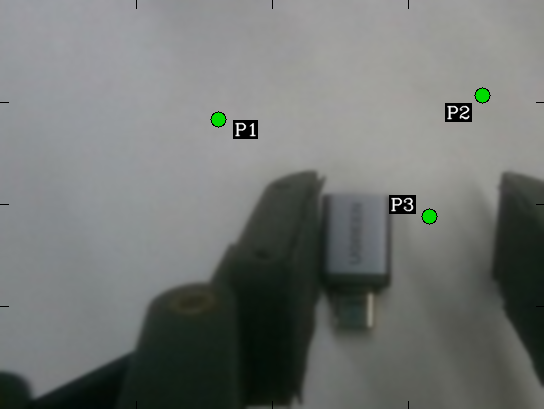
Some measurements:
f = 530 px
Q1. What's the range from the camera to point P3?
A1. 4.4 inches

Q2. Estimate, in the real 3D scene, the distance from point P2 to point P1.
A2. 2.4 inches

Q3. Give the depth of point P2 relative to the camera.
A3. 4.5 inches

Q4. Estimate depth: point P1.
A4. 4.9 inches

